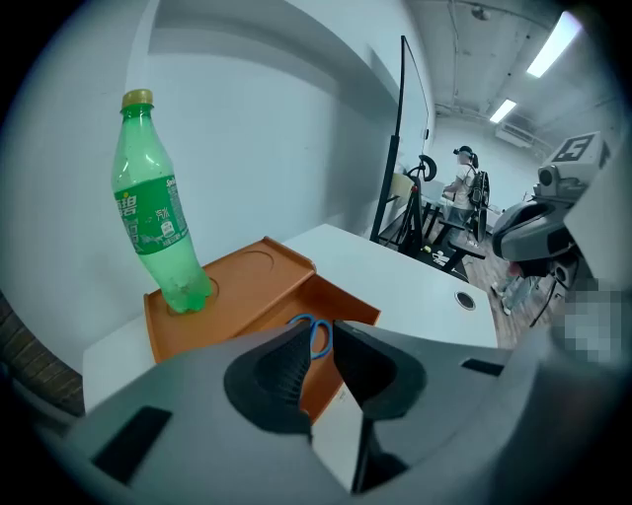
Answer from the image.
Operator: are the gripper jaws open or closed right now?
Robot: Partly open
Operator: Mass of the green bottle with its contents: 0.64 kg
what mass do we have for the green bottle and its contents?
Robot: 0.64 kg
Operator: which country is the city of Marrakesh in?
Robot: Marrakesh is in Morocco.
Operator: From the camera, how far is the point at (239, 265)?
Robot: 0.229 m from the camera.
Operator: Tell me which of the point at (261, 281) and the point at (221, 174) is more distant from the lens.
Robot: The point at (221, 174) lies farther out.
Operator: Distance from camera to the point at (318, 141): does it exceed 0.33 m? Answer yes or no.
Robot: Yes
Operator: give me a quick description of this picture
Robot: A gripper points at a white table holding an orange-brown tray with a green plastic bottle on it and blue-handled scissors, with a person and equipment in the room behind.
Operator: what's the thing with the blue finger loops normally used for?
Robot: Cutting paper and similar materials
Operator: I'd like the distance from the camera to the blue handle near (318, 336).
Robot: 0.204 m, roughly.
